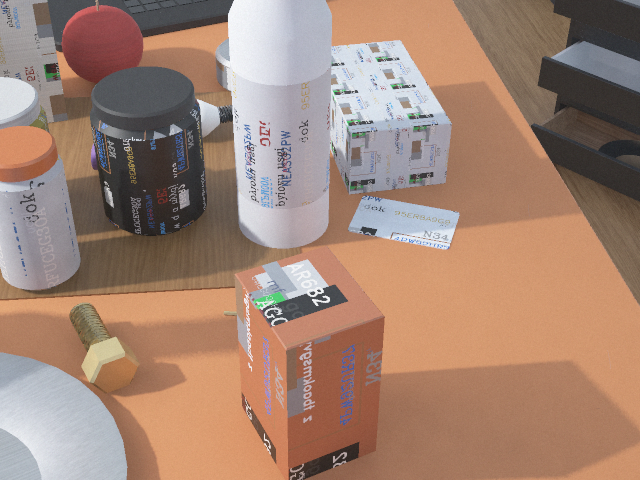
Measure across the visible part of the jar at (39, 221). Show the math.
Real span ≈ 12.3 cm
Opposite edges: (39, 290), (40, 129)
Span in the image = √((40 − 39)² + (290 − 129)²) = 161 px
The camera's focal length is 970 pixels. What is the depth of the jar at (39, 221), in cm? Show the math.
Depth = focal length × real span / span in the image = 970 × 12.3 / 161 = 74.1 cm
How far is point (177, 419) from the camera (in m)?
0.651
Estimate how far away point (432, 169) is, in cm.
86.0
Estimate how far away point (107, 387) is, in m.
0.664
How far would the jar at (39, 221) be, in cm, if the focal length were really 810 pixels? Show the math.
Depth = focal length × real span / span in the image = 810 × 12.3 / 161 = 61.9 cm
